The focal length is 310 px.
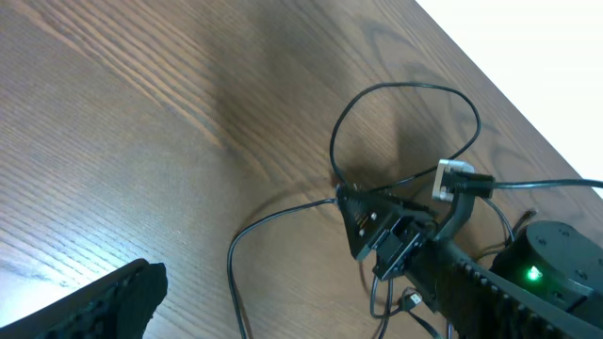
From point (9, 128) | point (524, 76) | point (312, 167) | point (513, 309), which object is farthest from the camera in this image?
point (524, 76)

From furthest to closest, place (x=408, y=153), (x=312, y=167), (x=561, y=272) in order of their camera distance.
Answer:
(x=408, y=153) → (x=312, y=167) → (x=561, y=272)

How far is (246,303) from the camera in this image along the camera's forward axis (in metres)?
0.337

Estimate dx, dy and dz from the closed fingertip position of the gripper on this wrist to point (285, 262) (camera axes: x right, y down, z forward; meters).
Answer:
(-0.020, 0.074, 0.262)

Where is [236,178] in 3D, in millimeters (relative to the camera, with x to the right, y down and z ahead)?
(-74, 9, 342)

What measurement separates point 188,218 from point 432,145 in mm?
351

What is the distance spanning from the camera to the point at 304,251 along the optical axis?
0.367 m

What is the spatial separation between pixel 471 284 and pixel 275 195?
283 mm

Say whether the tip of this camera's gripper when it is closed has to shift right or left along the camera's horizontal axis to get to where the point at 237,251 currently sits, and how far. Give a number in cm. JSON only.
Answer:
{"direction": "left", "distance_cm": 7.2}

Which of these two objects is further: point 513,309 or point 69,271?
point 69,271

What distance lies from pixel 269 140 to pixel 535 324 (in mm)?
315

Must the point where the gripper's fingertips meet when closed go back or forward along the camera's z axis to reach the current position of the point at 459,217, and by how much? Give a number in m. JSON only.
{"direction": "forward", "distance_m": 0.193}

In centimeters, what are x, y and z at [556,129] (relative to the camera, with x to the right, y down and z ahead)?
(44.7, -7.2, 53.5)

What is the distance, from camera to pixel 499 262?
219 mm

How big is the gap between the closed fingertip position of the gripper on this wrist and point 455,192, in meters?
0.229

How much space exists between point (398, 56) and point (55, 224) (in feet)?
1.480

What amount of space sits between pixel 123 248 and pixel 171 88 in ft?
0.553

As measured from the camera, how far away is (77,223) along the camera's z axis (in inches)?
11.13

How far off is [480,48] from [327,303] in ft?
1.458

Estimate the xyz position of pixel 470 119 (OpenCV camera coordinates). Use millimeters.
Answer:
(268, -82, 488)

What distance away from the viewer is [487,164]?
497 mm

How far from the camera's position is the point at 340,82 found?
40.0 centimetres

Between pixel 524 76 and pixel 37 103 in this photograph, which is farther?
pixel 524 76

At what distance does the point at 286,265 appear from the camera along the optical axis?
0.357m

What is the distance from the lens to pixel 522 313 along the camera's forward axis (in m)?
0.067

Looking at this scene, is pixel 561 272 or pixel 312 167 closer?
pixel 561 272

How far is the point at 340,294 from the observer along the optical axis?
38.2 centimetres
